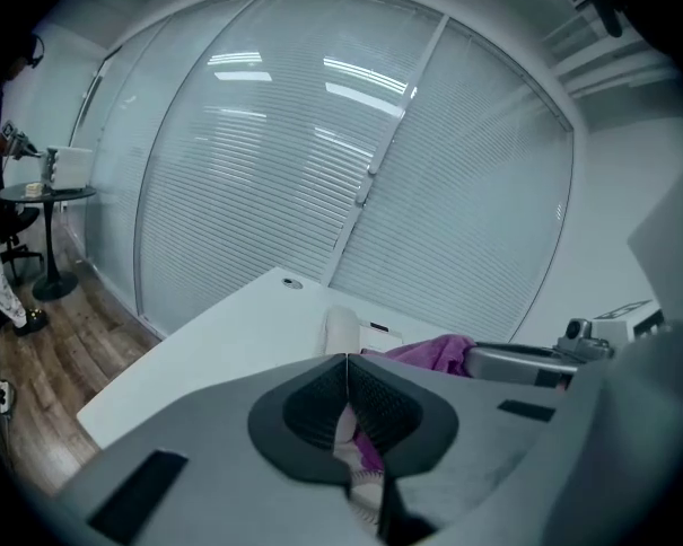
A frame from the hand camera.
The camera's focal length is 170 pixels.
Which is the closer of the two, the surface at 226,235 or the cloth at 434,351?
The nearer one is the cloth at 434,351.

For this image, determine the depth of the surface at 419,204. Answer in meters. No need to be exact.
0.56m.

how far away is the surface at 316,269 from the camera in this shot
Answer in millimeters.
Looks like 626mm.

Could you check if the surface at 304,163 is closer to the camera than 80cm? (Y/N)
Y.

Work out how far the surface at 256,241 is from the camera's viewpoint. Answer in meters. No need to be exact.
Estimated at 0.61m.

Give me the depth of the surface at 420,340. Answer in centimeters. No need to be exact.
The camera is 50cm from the surface at 420,340.

